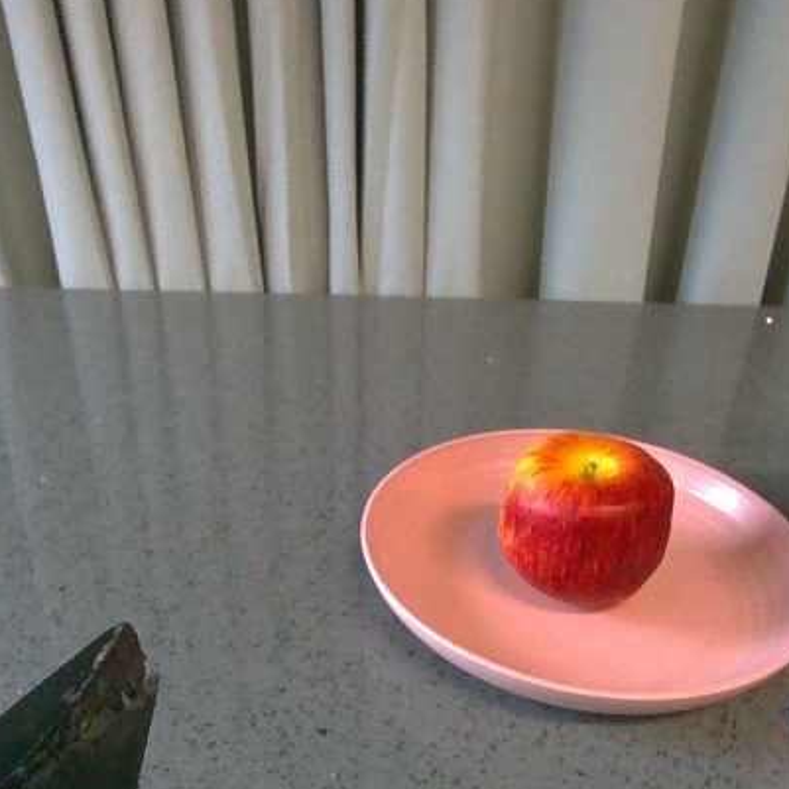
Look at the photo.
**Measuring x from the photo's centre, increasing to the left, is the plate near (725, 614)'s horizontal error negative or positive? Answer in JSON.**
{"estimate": "negative"}

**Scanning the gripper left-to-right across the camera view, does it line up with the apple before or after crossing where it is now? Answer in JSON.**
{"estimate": "after"}

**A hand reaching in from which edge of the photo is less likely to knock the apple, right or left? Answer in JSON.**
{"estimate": "left"}

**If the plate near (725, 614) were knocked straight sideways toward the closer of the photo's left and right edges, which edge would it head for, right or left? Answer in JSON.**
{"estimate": "right"}

